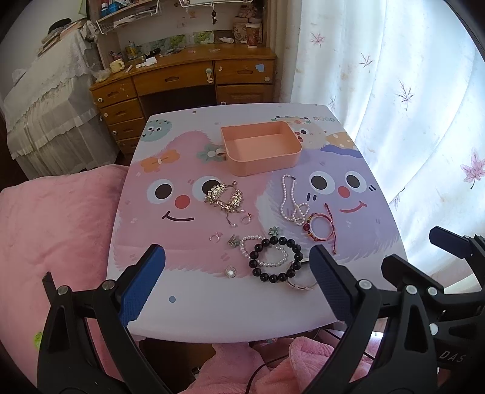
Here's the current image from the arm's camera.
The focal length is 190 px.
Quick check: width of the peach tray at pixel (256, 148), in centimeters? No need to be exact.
Around 18 centimeters.
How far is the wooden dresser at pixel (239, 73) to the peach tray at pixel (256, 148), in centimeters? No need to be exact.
Around 69 centimeters.
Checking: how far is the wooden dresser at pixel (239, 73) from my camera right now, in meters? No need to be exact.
Around 0.89 meters.
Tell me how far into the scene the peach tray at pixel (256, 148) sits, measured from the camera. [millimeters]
Around 469 millimeters.
